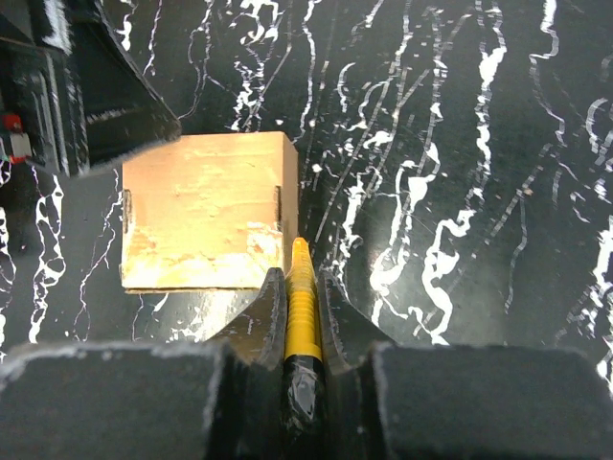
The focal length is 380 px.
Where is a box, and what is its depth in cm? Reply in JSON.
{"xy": [212, 198], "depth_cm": 24.7}
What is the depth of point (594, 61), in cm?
27.9
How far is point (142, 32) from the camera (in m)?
0.32
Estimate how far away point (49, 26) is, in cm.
13.8
